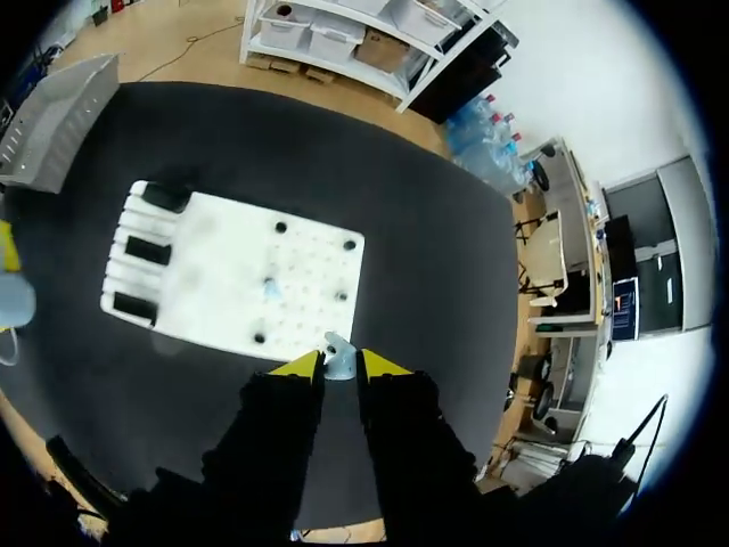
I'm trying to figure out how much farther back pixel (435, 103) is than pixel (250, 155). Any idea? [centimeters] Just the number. 107.9
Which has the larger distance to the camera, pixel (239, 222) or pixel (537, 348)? pixel (537, 348)
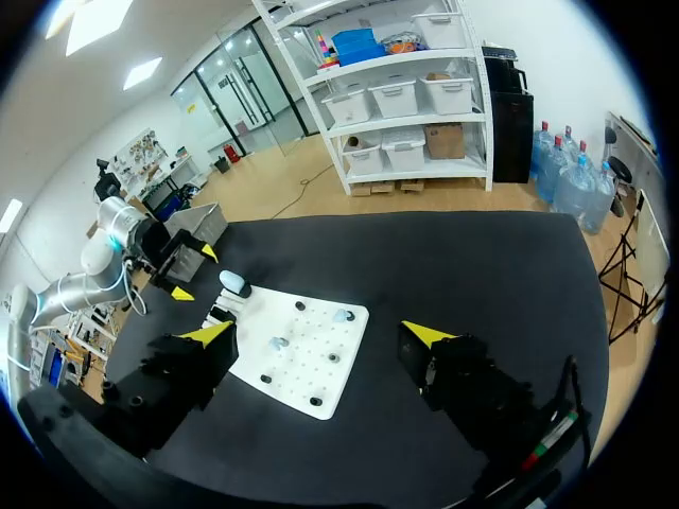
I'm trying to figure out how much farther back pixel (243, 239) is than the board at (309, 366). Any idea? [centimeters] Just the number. 27.2
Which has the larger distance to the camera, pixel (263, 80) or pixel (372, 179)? pixel (263, 80)
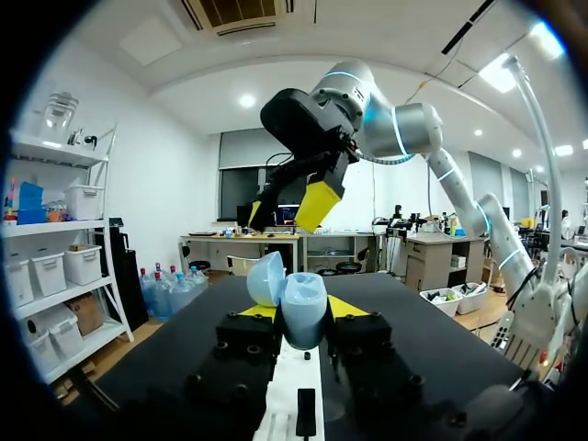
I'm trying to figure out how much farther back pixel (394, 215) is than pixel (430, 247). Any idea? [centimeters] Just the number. 61.6
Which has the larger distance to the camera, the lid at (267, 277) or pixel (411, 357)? pixel (411, 357)
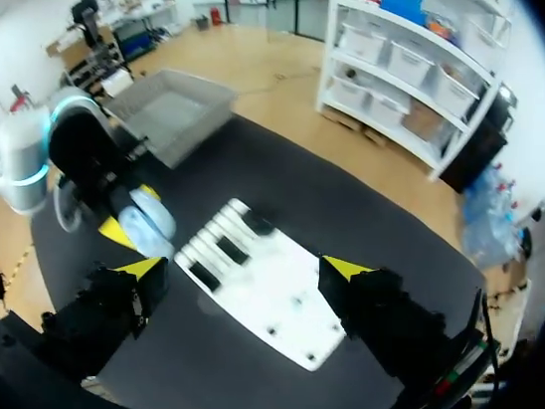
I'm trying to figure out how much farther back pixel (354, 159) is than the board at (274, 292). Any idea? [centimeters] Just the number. 109.3
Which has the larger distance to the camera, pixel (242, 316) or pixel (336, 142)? pixel (336, 142)
